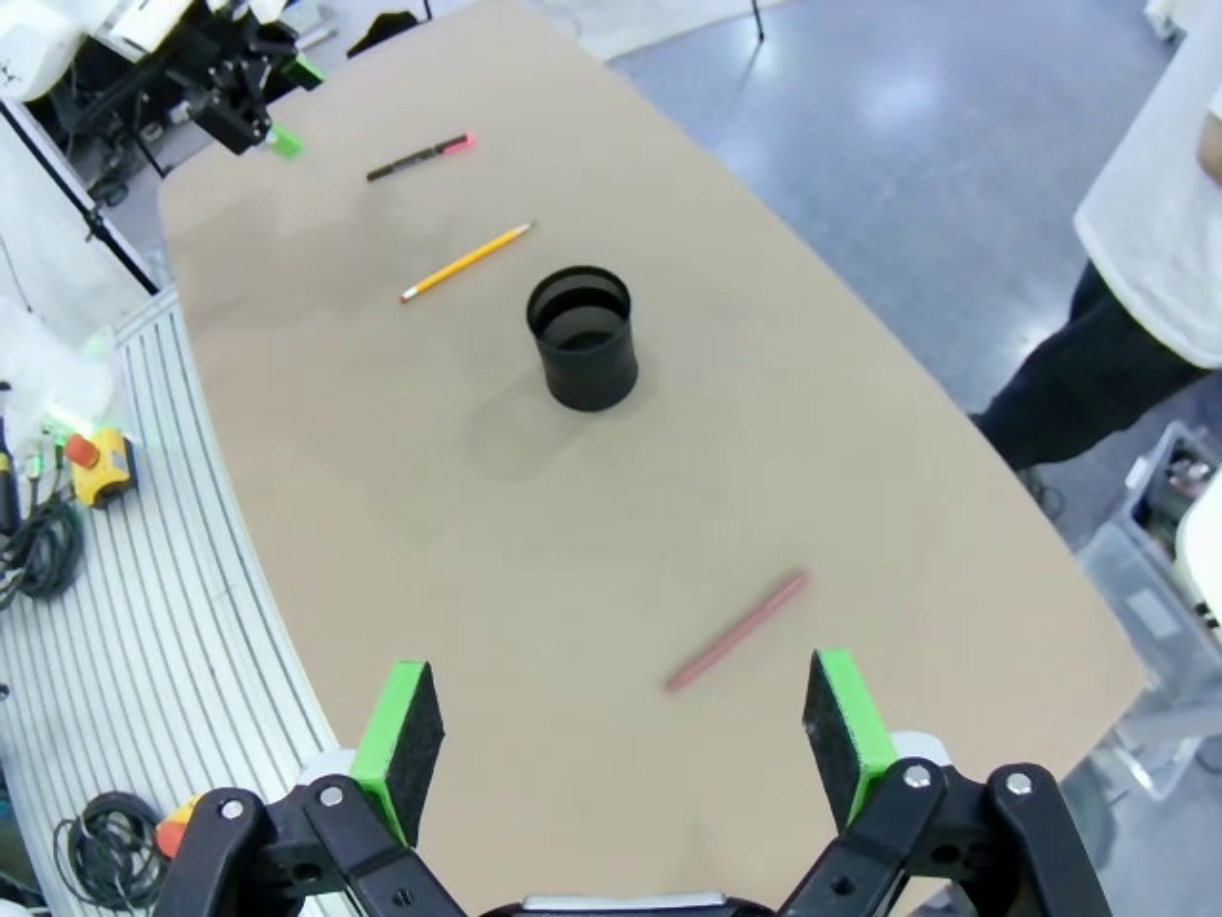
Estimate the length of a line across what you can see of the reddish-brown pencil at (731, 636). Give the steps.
Actual size ~ 14.1 cm
Opposite edges: (667, 691), (807, 572)
Size in the image = sqrt((807 - 667)**2 + (691 - 572)**2) = 184 px
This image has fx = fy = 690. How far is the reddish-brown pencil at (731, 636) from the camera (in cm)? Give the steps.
Depth = focal length * actual size / size in the image = 690 * 14.1 / 184 = 52.9 cm
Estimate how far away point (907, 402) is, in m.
0.573
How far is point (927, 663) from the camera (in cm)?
49.1
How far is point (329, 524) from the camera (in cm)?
57.9
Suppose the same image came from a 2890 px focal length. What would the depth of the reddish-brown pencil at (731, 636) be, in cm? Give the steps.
Depth = focal length * actual size / size in the image = 2890 * 14.1 / 184 = 221.5 cm
